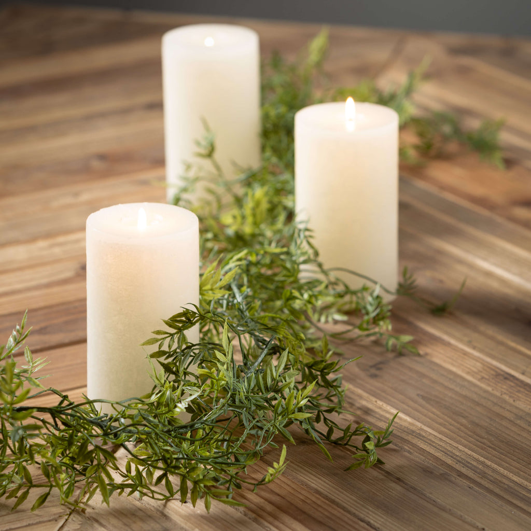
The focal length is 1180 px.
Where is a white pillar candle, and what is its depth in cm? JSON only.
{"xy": [134, 290], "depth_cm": 76.1}
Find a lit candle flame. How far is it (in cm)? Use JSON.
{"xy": [350, 114], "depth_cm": 95.4}
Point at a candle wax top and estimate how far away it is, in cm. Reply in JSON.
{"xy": [145, 227], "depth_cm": 77.6}
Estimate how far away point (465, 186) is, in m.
1.191
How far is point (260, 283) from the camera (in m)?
0.907
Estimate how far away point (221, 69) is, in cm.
107.6
